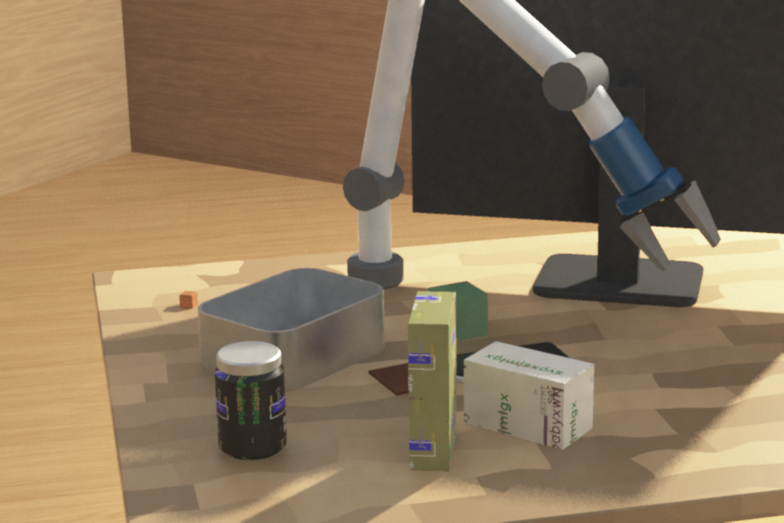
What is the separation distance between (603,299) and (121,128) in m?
3.76

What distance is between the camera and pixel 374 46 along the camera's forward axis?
16.700 feet

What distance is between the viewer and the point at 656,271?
7.390 feet

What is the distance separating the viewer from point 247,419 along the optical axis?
66.95 inches

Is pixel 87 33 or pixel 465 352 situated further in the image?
pixel 87 33

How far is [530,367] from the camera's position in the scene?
1753mm

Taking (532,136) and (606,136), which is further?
(532,136)

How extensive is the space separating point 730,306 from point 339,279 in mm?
520

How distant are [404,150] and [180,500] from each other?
3562 mm

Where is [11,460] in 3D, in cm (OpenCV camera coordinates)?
(-78.4, 40.9, 335.5)

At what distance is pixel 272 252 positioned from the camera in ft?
15.23

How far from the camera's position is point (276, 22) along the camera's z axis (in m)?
5.26

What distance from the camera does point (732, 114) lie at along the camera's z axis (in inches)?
83.79

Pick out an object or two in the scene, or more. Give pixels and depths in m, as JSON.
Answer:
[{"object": "box", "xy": [528, 395], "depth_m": 1.739}, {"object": "monitor", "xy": [544, 158], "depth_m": 2.210}]

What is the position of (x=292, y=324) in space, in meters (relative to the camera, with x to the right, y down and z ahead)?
(-0.128, 0.080, 2.099)

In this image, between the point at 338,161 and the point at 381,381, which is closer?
the point at 381,381

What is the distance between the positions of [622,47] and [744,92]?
0.17m

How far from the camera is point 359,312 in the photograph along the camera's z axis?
1962mm
